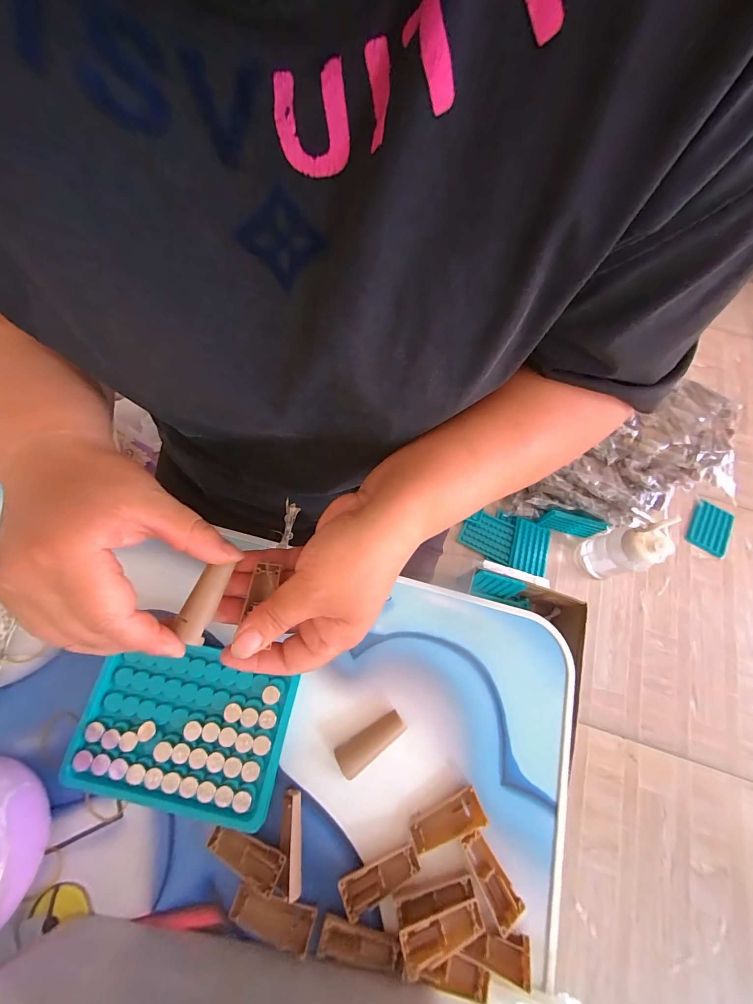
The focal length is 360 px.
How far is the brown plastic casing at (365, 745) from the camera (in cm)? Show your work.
Edge pixels: (339, 768), (403, 720)
Physical size ≈ 5.5 cm
Size in pixels = √((403 − 339)² + (768 − 720)²) = 80 px
Depth = focal length × physical size / size in pixels = 360 × 5.5 / 80 = 24.8 cm
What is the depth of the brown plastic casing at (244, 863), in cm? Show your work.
Edge pixels: (208, 840), (283, 877)
Physical size ≈ 5.1 cm
Size in pixels = √((283 − 208)² + (877 − 840)²) = 84 px
Depth = focal length × physical size / size in pixels = 360 × 5.1 / 84 = 21.9 cm
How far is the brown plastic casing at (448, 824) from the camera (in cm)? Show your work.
Edge pixels: (410, 836), (480, 804)
Physical size ≈ 5.0 cm
Size in pixels = √((480 − 410)² + (836 − 804)²) = 77 px
Depth = focal length × physical size / size in pixels = 360 × 5.0 / 77 = 23.4 cm
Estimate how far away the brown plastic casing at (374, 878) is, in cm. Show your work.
Edge pixels: (343, 906), (415, 848)
Physical size ≈ 5.7 cm
Size in pixels = √((415 − 343)² + (906 − 848)²) = 92 px
Depth = focal length × physical size / size in pixels = 360 × 5.7 / 92 = 22.3 cm
